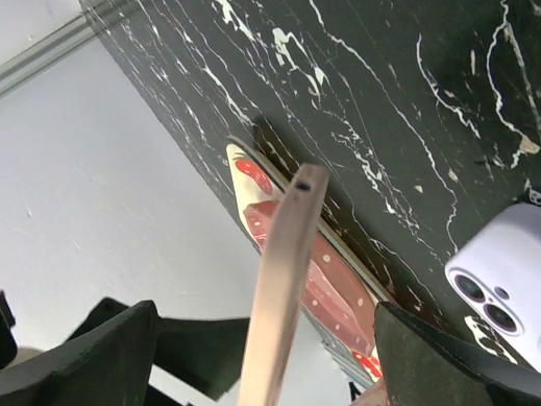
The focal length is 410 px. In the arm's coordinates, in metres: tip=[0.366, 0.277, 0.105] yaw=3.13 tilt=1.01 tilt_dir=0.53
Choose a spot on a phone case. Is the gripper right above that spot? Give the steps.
Phone case: pixel (526, 266)
Where the gripper would land: (452, 164)
Gap right in the picture: about 0.046 m
Gap up in the picture: about 0.005 m, ignoring height (the point only appears below the landing spot because of the viewpoint)
Picture right, in the arm's axes = (cos(yaw), sin(yaw)) = (cos(3.13), sin(3.13)) = (-1.000, 0.012)
Picture up, in the arm's axes = (-sin(yaw), cos(yaw)) = (-0.012, -1.000)
Move = gap right * picture right + gap up * picture up = 0.046 * (-1.000, 0.012) + 0.005 * (-0.012, -1.000) = (-0.046, -0.004) m
New position = tip + move = (0.366, 0.277) + (-0.046, -0.004) = (0.320, 0.273) m
Distance to move = sqrt((-0.046)^2 + (-0.004)^2) = 0.046 m
Lined up (within 0.02 m)? 0.046 >= 0.02, so no
